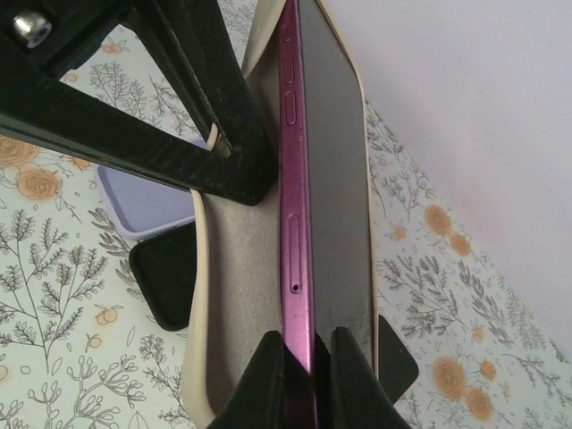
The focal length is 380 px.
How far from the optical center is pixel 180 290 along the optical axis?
309 millimetres

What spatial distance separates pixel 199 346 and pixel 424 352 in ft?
1.086

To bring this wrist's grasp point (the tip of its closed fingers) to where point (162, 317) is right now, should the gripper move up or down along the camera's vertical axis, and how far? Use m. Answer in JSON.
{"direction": "down", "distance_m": 0.044}

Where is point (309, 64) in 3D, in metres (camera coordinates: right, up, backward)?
(0.008, 0.047, -0.121)

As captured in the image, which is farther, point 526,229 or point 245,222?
point 526,229

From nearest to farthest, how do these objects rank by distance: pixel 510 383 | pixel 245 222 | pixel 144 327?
pixel 245 222, pixel 144 327, pixel 510 383

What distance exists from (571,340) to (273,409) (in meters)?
0.504

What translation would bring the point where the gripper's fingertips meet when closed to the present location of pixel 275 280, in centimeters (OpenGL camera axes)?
(-1.0, 1.6, -1.3)

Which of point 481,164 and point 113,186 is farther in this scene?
point 481,164

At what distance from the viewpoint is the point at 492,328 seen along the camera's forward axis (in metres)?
0.415

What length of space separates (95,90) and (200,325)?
339 millimetres

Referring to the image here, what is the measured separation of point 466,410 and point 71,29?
422 mm

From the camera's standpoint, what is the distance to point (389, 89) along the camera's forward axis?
0.477 metres

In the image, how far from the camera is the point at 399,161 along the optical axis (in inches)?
18.83

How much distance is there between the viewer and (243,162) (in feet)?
0.350

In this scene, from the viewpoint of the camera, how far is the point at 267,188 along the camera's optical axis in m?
0.113

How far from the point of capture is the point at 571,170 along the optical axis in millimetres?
353

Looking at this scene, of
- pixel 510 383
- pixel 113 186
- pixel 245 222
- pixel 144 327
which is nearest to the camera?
pixel 245 222

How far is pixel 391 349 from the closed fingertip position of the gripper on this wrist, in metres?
0.282

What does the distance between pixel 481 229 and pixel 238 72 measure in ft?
1.435

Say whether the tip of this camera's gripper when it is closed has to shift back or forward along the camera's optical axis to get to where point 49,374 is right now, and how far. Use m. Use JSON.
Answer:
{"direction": "forward", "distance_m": 0.166}

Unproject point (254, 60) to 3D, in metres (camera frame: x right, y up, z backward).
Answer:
(-0.010, 0.047, -0.119)

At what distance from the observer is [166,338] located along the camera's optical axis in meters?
0.295

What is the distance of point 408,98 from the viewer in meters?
0.461

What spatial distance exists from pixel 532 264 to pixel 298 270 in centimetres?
43.7

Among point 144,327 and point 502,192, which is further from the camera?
point 502,192

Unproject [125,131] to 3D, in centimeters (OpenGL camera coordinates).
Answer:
(-3.5, 1.8, -8.6)
